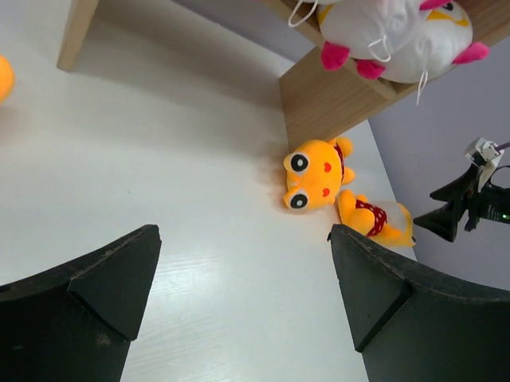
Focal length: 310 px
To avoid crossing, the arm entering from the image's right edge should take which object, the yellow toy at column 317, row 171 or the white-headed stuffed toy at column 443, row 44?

The white-headed stuffed toy.

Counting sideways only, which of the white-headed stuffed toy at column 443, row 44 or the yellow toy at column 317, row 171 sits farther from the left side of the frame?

The white-headed stuffed toy.

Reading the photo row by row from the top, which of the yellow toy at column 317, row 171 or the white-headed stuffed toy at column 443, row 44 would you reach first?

The white-headed stuffed toy.

